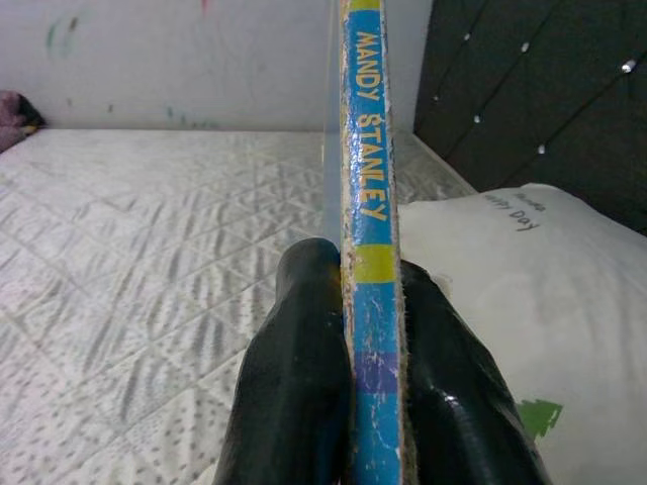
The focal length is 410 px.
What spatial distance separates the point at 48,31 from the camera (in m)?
1.19

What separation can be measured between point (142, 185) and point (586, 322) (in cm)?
92.3

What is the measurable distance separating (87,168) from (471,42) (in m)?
1.03

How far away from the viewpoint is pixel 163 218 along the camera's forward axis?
0.85 metres

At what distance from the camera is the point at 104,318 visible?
1.945ft

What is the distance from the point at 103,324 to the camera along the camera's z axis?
1.913 feet

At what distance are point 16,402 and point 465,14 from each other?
120.7cm

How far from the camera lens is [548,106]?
0.78 m

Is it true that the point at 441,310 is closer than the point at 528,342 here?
Yes

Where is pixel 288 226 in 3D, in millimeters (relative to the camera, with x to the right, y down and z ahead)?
(-76, -28, 850)

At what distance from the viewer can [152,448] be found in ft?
1.43

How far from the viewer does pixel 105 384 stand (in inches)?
19.67

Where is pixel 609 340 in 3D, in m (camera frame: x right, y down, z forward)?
(0.285, 0.100, 0.409)

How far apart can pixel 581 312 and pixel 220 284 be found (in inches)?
20.00

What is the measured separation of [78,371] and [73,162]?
76.1cm

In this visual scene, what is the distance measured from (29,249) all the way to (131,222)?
0.17m

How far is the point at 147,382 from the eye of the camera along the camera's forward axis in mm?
504

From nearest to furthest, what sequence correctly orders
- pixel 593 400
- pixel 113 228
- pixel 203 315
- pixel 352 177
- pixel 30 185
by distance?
pixel 352 177, pixel 593 400, pixel 203 315, pixel 113 228, pixel 30 185

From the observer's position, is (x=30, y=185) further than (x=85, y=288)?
Yes

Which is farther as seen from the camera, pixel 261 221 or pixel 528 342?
pixel 261 221

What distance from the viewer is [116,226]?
809 millimetres

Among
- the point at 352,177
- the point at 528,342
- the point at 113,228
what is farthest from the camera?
the point at 113,228

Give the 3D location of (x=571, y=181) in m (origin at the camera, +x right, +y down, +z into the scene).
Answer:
(0.444, -0.107, 0.736)
